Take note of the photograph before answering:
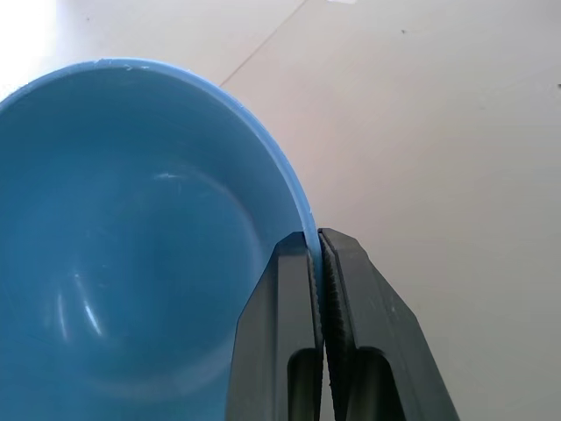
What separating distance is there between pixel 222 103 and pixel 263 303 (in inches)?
2.12

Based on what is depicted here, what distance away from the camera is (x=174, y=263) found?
5.44 inches

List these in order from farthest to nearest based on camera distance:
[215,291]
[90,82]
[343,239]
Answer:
[215,291]
[90,82]
[343,239]

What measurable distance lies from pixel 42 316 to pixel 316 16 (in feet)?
0.756

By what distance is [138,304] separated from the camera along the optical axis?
141 mm

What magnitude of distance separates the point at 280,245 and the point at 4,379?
0.127m

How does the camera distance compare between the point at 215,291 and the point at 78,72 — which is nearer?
the point at 78,72

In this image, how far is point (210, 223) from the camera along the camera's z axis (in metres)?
0.134

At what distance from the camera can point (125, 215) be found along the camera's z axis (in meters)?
0.142

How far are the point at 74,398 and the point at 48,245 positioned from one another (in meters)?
0.062

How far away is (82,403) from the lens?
0.435 feet

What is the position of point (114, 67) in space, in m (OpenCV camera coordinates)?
(-0.048, -0.041, 0.098)

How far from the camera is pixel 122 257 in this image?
14.3 cm

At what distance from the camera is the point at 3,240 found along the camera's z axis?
13.5 centimetres

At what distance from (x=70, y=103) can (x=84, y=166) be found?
0.032 metres

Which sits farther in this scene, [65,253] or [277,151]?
[65,253]

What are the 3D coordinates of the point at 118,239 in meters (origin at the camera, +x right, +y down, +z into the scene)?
(-0.067, 0.012, 0.143)

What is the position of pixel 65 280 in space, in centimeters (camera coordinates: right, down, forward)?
(-9.1, 2.9, 14.4)

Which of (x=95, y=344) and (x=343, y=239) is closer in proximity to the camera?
(x=343, y=239)

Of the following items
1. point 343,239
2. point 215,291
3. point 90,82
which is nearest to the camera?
point 343,239

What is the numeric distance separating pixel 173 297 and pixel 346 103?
0.429 ft

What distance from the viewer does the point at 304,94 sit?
20.2 centimetres

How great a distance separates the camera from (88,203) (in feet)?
0.467
